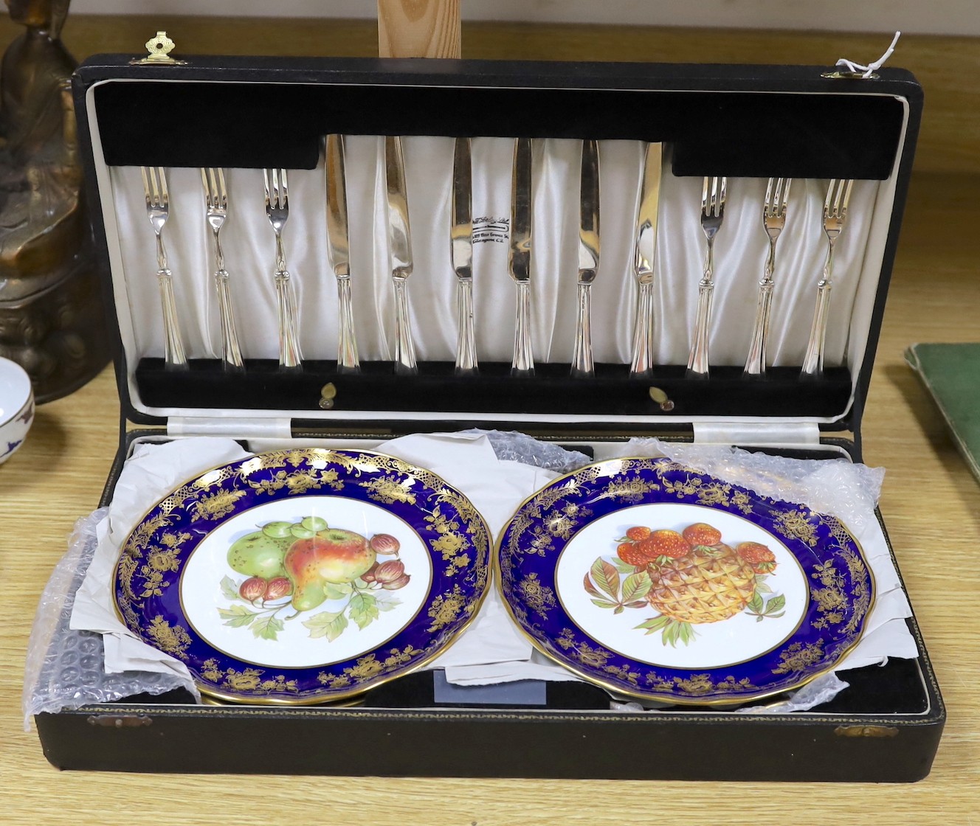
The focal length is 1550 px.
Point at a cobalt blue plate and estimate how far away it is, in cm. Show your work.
Pixel: (305, 575)
Endpoints: (115, 593), (488, 554)
Apparent size = sqrt((488 - 115)**2 + (593 - 554)**2) = 375 px
Actual size ~ 21.0 cm
Distance = focal length * actual size / apparent size = 1550 * 21.0 / 375 = 86.8 cm
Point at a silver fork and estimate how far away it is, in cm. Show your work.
Pixel: (161, 268)
Endpoints: (152, 167), (173, 369)
Apparent size = sqrt((173 - 152)**2 + (369 - 167)**2) = 203 px
Actual size ~ 12.1 cm
Distance = focal length * actual size / apparent size = 1550 * 12.1 / 203 = 92.4 cm
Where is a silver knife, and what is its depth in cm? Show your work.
Pixel: (522, 256)
Endpoints: (519, 138), (522, 373)
Apparent size = sqrt((522 - 519)**2 + (373 - 138)**2) = 235 px
Actual size ~ 14.0 cm
Distance = focal length * actual size / apparent size = 1550 * 14.0 / 235 = 92.3 cm
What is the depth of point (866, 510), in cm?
90.2
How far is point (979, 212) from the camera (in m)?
1.214
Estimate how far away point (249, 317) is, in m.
0.957
